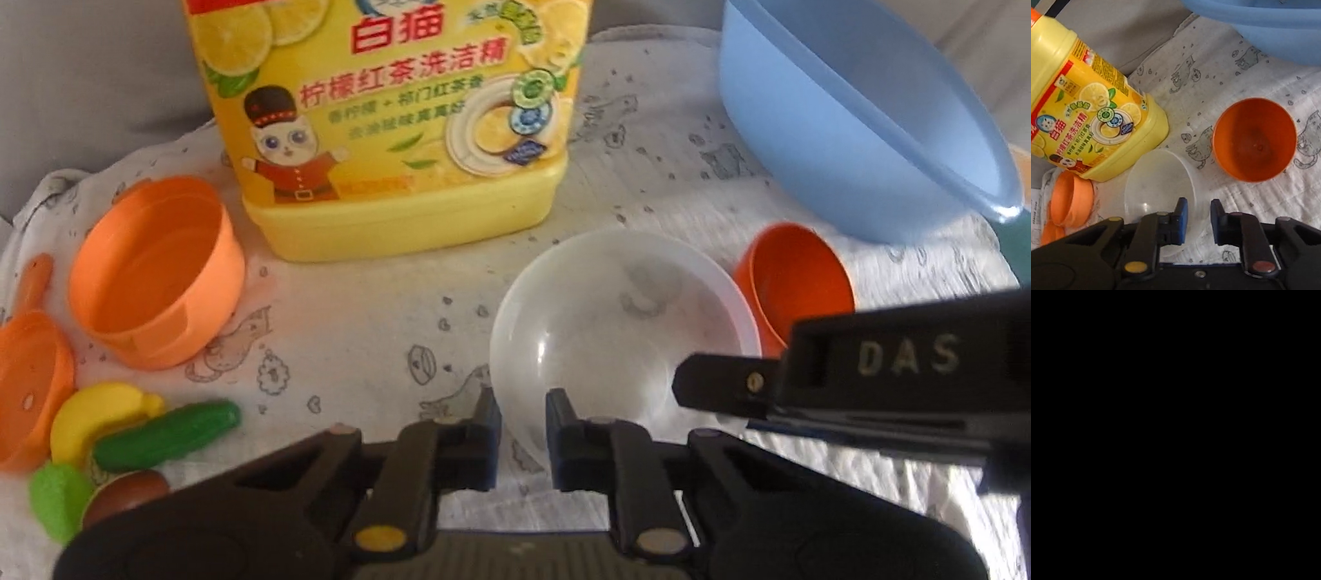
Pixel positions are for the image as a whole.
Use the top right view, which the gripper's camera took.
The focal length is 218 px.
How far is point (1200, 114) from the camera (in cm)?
23.7
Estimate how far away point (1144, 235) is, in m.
0.075
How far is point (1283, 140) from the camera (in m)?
0.162
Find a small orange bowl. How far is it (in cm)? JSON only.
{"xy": [1254, 139], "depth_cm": 18.4}
